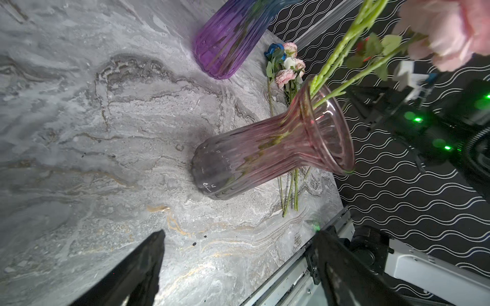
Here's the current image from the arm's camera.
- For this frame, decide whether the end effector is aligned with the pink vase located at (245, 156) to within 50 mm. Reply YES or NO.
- YES
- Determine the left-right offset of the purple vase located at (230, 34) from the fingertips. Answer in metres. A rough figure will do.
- left by 0.02 m
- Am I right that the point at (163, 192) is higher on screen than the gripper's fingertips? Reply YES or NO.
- YES
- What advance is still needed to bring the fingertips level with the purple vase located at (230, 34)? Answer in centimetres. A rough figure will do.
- 31 cm
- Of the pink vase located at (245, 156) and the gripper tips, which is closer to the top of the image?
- the pink vase located at (245, 156)
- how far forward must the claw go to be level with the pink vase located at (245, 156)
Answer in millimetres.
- 120 mm
